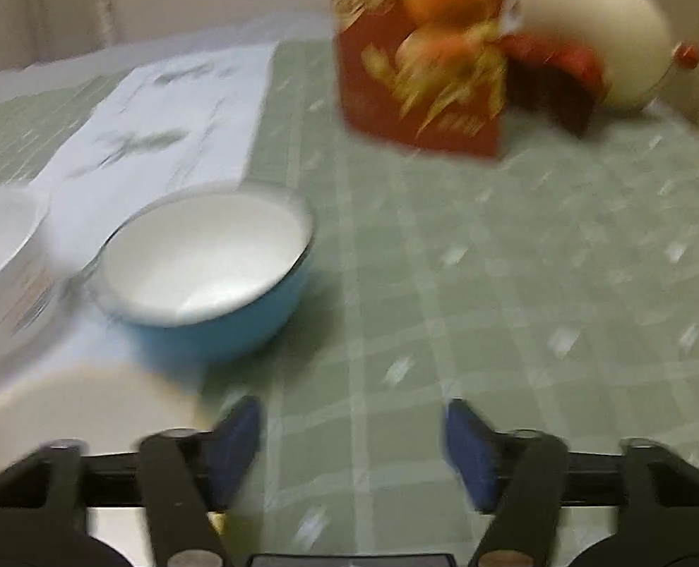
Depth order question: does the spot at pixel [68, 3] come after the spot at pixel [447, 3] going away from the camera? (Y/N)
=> Y
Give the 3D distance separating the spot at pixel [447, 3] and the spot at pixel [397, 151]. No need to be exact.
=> approx. 163 mm
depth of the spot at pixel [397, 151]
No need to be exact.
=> approx. 531 mm
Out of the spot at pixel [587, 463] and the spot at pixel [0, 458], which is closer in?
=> the spot at pixel [587, 463]
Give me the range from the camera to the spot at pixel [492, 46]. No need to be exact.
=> approx. 462 mm
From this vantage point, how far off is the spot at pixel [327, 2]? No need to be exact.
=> approx. 1904 mm
